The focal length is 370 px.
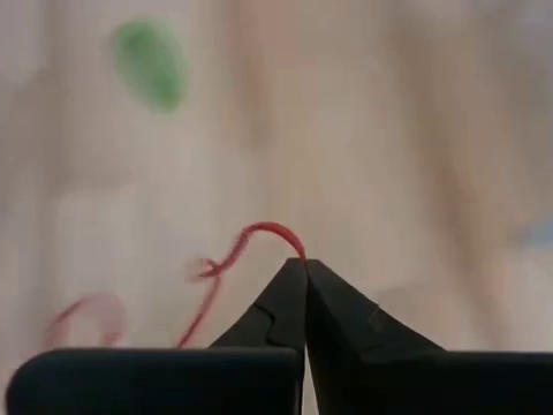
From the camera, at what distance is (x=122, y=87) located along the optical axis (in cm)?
23.7

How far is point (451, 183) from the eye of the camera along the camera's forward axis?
26.8cm

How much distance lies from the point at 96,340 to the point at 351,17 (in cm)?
28.2

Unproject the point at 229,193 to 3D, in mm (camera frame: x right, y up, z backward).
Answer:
(-29, 9, -234)

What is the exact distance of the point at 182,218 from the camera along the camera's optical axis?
0.224 metres

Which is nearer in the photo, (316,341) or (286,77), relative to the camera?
(316,341)

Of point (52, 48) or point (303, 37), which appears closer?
point (52, 48)

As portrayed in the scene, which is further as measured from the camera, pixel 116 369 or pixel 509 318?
pixel 509 318

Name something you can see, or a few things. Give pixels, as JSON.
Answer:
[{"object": "red rubber band", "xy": [272, 227]}]

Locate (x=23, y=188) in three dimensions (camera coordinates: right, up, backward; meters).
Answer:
(-0.144, 0.011, -0.210)

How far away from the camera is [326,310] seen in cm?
7.3

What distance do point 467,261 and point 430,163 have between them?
73mm

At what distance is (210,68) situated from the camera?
0.253 metres

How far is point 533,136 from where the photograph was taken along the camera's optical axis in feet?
0.969

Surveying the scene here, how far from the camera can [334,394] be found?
0.071 metres

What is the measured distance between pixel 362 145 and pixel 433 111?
6.9 cm

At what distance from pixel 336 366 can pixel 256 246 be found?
163 mm

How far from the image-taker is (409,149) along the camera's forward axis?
0.881 feet
